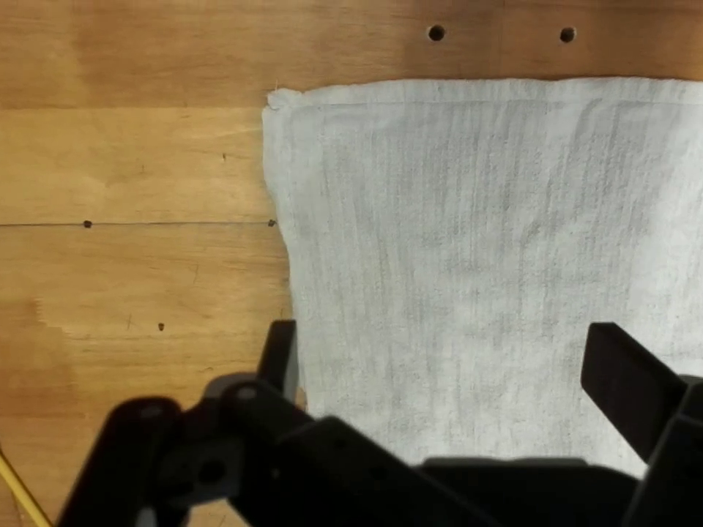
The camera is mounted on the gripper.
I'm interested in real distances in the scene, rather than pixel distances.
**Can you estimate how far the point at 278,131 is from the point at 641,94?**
Somewhere around 230 millimeters.

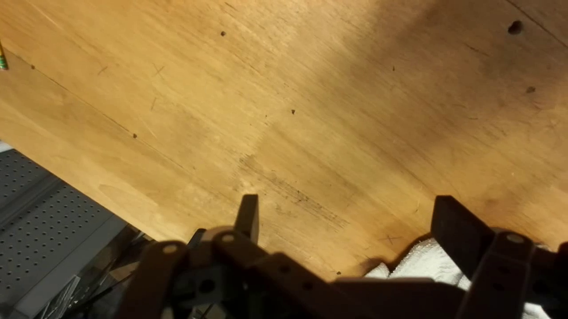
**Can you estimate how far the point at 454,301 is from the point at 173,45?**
Somewhere around 306 millimeters.

